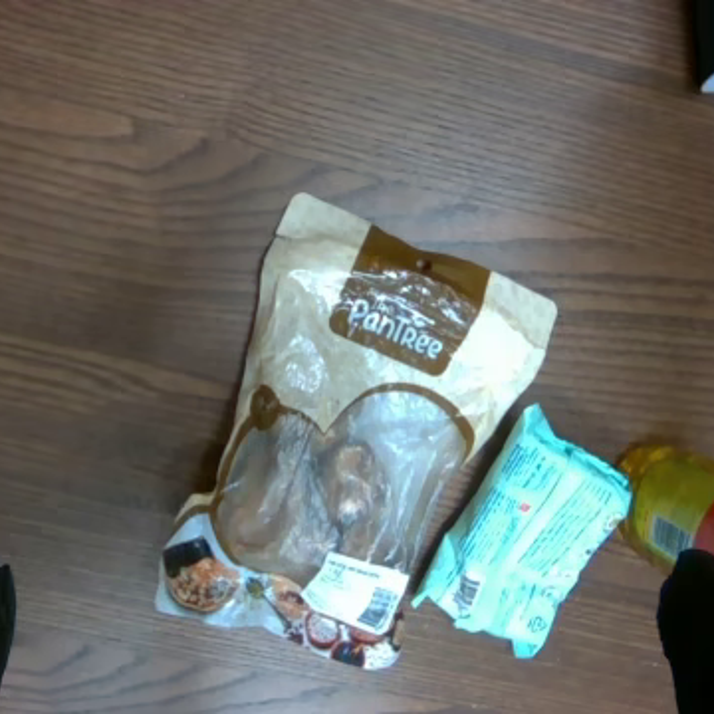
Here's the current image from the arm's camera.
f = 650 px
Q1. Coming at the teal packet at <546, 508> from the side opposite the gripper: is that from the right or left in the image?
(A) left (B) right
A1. B

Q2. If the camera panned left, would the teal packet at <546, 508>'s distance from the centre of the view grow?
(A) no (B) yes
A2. B

